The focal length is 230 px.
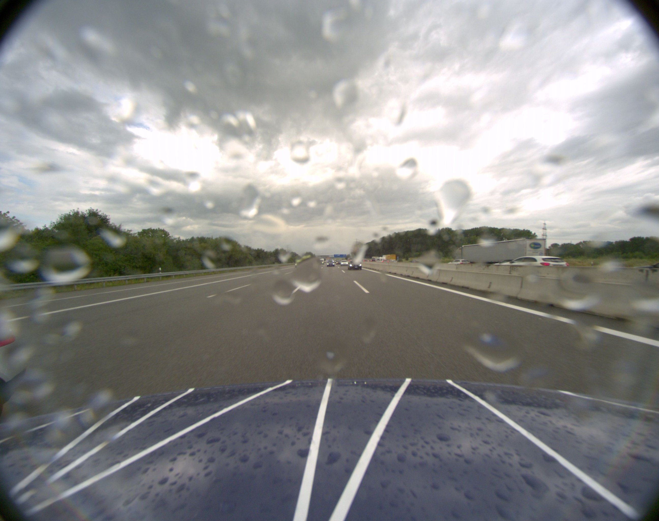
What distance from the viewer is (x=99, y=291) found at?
1559cm

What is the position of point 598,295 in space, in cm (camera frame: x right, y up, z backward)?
(648, -79, -559)

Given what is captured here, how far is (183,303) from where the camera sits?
9.92 m

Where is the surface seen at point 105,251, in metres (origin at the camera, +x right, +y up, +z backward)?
(-28.37, 1.47, -29.07)

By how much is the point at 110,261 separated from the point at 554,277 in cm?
4163

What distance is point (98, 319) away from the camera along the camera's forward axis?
745 centimetres

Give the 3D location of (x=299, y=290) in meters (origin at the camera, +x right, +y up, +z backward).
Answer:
(-1.77, -1.51, -12.92)

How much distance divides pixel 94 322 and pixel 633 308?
13.8 metres

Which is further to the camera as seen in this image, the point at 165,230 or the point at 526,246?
the point at 165,230

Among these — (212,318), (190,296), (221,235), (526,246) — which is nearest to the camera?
(212,318)

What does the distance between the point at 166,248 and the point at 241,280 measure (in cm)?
2850

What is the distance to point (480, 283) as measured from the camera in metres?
10.1

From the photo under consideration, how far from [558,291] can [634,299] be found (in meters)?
1.67

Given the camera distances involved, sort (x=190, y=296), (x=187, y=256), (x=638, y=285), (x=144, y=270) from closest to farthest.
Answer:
(x=638, y=285), (x=190, y=296), (x=144, y=270), (x=187, y=256)

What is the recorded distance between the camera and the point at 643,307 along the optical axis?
15.6ft

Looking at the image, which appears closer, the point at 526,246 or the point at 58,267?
the point at 58,267

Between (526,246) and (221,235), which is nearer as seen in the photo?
(526,246)

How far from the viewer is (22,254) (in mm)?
22154

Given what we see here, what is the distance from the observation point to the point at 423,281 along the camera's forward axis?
50.2 ft

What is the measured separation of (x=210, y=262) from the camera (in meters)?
51.4

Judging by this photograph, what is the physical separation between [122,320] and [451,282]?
551 inches

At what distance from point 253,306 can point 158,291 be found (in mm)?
9480

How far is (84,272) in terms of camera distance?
81.3ft
